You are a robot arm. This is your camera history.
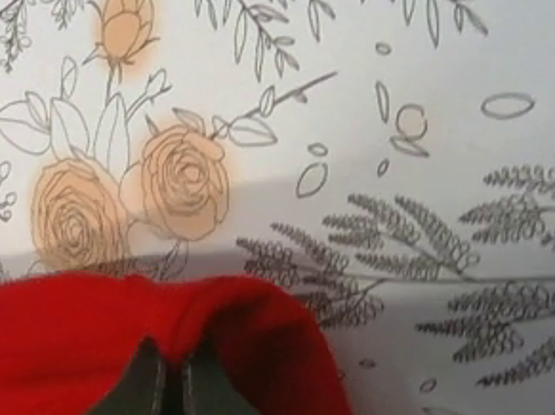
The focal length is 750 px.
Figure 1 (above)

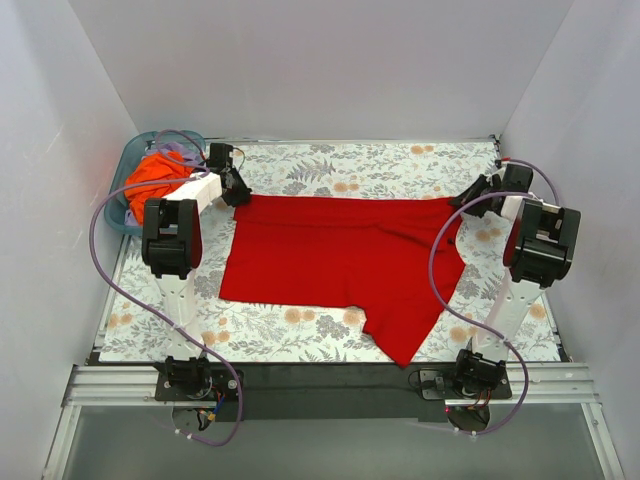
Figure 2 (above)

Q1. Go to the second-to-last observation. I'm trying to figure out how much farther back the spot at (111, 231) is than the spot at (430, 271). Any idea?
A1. About 4.7 cm

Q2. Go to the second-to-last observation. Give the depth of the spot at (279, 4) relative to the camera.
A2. About 14.7 cm

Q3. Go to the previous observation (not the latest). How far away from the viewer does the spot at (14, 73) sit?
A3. About 19.8 cm

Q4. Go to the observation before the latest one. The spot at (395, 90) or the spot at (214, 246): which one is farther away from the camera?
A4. The spot at (214, 246)

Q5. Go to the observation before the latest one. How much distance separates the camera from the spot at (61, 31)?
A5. About 18.5 cm

